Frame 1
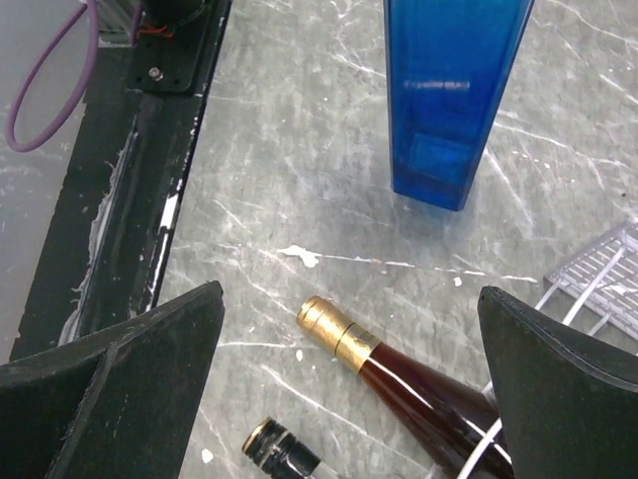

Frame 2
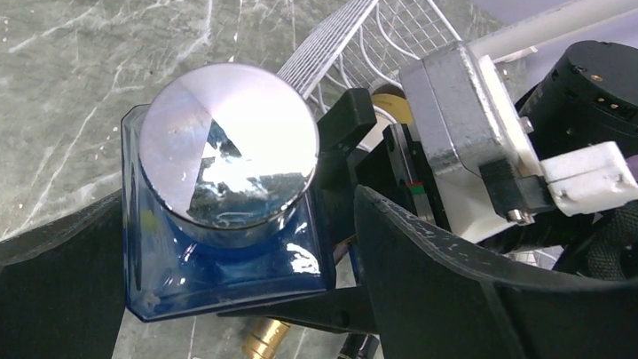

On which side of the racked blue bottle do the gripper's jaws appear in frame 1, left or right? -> Left
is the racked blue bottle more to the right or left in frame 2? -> Left
